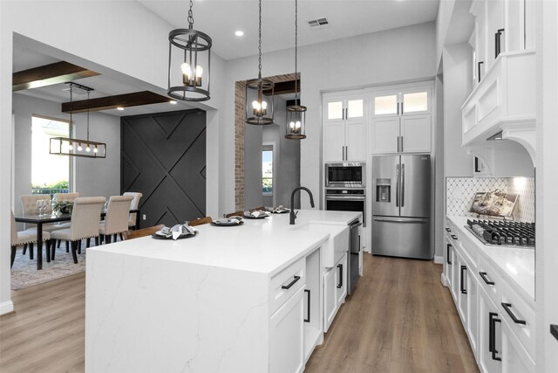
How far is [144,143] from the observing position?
8211 mm

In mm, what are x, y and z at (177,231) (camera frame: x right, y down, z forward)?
(-668, 293, 2074)

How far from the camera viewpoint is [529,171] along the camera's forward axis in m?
2.47

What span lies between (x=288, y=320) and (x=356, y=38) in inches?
194

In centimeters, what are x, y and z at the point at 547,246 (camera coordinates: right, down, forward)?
(76, 17, 90)

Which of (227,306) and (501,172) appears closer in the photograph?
(227,306)

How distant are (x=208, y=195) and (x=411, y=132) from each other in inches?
146

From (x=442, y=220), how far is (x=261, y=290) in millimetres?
4176

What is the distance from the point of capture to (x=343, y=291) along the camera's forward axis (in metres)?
3.05

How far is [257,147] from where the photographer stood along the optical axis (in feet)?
22.1

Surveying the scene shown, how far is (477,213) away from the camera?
327 cm

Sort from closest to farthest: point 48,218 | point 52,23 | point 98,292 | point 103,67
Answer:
point 98,292 → point 52,23 → point 103,67 → point 48,218

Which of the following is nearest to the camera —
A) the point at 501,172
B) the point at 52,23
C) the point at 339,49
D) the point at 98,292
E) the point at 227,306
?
the point at 227,306

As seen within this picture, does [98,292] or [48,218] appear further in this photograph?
[48,218]

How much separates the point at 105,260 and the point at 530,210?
120 inches

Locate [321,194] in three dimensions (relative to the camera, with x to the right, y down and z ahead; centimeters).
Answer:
(74, 14, 555)

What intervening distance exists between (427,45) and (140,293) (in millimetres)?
5062

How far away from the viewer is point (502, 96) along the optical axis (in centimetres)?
161

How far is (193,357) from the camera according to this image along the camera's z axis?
1.44 metres

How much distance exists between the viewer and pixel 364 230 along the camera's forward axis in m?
5.36

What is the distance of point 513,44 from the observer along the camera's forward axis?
1.88 meters

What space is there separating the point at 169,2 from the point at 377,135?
3608 millimetres

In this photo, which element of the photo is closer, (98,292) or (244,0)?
(98,292)
